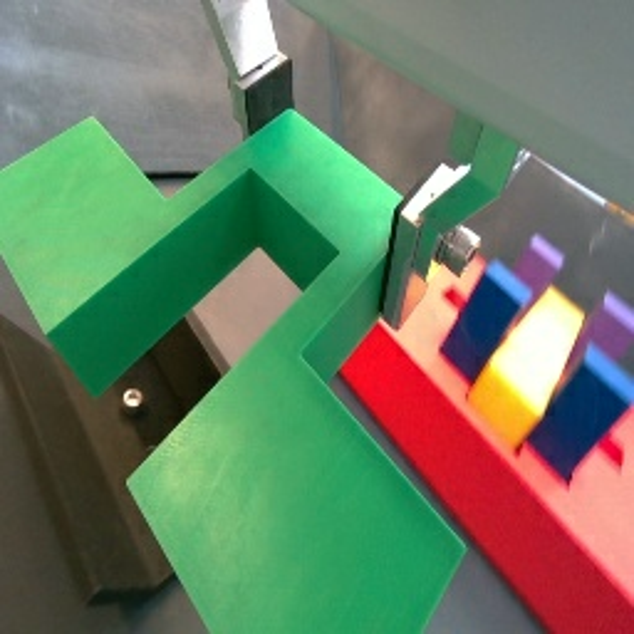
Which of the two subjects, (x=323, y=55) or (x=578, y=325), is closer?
(x=578, y=325)

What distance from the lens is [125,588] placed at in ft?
0.473

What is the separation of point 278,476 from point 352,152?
1.892ft

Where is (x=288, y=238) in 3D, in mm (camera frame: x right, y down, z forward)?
(-7, -20, 133)

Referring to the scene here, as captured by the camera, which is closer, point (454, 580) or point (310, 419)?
point (310, 419)

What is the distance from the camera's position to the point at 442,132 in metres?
0.533

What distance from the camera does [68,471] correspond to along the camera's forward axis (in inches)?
6.12

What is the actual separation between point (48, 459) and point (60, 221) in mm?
75

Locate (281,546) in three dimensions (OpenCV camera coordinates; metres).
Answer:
(-0.006, 0.035, 0.078)

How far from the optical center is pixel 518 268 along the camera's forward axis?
363 mm

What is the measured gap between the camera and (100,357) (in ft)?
0.383

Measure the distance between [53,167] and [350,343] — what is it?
107 mm

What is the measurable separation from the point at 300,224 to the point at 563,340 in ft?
0.929

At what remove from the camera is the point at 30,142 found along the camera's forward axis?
0.301m

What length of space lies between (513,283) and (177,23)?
384 mm

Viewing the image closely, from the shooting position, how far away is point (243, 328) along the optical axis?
11.82 inches

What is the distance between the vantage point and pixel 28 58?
0.306 m

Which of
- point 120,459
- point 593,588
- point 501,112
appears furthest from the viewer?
point 593,588

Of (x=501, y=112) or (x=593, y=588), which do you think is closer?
(x=501, y=112)

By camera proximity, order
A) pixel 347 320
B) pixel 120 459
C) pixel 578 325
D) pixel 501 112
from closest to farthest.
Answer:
pixel 501 112 → pixel 347 320 → pixel 120 459 → pixel 578 325

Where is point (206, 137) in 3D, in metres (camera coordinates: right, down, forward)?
(-0.113, -0.147, 0.422)

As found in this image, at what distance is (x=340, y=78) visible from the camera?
615mm

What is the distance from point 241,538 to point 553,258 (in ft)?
1.199
